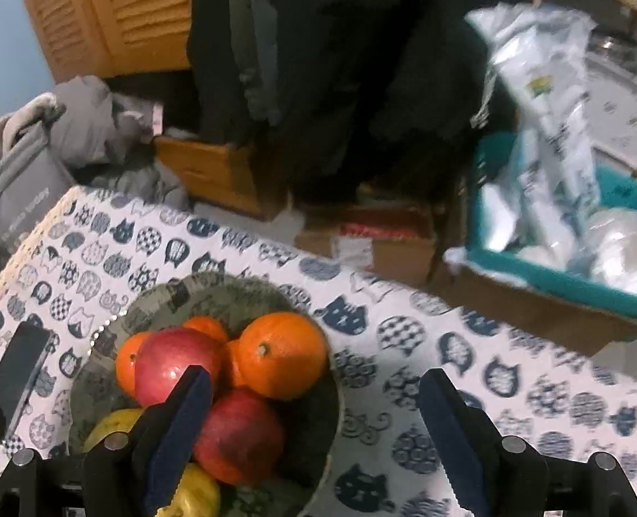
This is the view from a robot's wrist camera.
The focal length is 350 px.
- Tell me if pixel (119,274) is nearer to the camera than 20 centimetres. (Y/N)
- N
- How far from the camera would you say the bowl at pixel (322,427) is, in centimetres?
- 23 centimetres
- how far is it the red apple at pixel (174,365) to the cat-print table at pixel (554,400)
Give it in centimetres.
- 31 centimetres
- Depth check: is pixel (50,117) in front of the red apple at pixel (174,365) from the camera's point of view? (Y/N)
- N
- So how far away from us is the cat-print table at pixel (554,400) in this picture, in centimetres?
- 23 centimetres
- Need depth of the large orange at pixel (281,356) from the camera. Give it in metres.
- 0.22 metres
